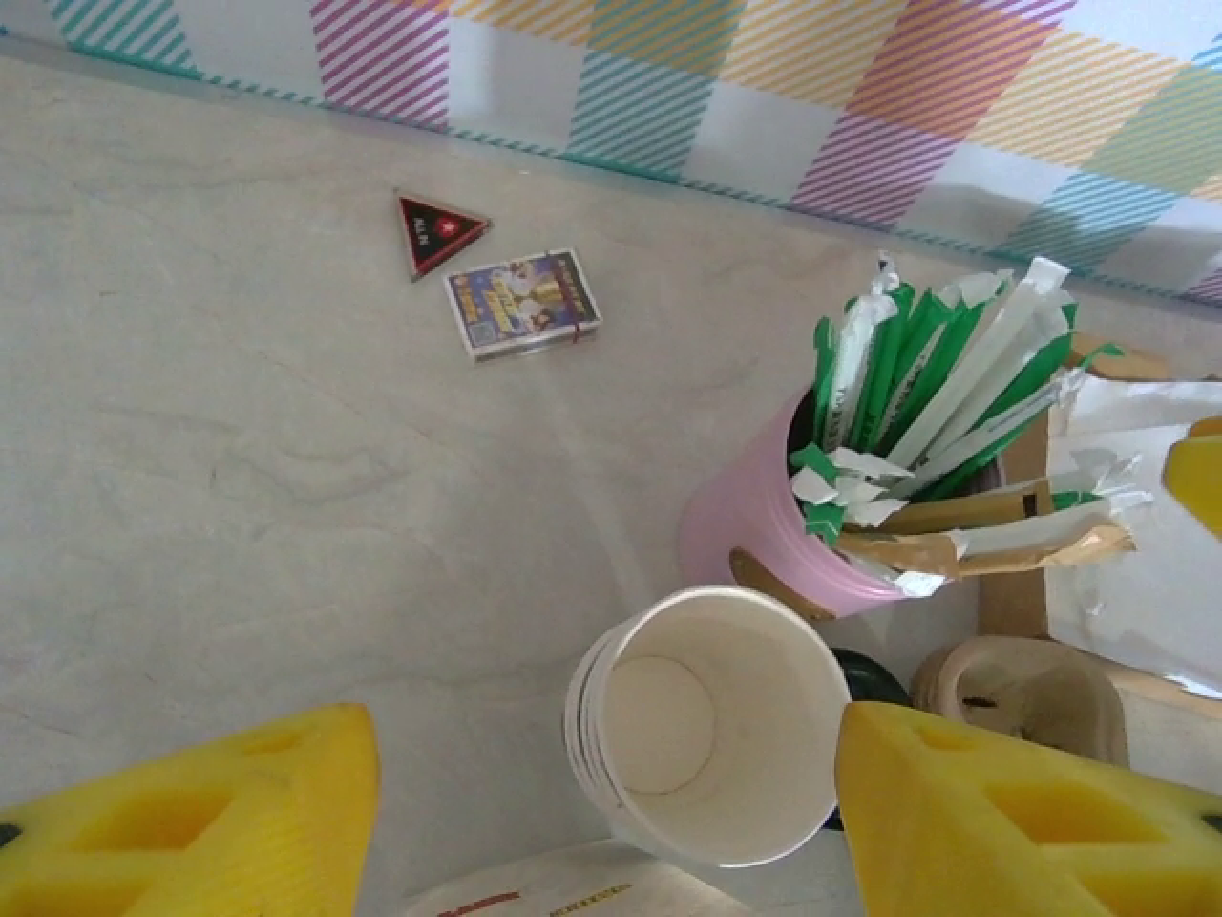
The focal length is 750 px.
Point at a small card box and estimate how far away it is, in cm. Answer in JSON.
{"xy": [522, 304], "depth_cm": 47.0}
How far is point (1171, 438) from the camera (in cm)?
50.4
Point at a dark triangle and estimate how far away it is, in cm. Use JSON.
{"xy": [440, 232], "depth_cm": 49.1}
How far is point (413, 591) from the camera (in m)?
0.414
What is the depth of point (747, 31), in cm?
45.1
